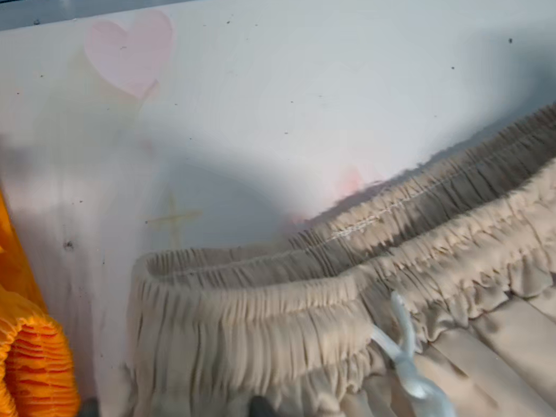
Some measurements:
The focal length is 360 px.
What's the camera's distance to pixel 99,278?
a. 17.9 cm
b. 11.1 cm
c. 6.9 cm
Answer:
a
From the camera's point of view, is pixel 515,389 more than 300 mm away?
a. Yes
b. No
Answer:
b
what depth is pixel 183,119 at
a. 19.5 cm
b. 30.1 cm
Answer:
a
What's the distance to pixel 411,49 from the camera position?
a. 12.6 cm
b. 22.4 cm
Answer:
b
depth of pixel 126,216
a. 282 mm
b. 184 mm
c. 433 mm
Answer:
b
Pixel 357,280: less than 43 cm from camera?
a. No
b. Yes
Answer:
b
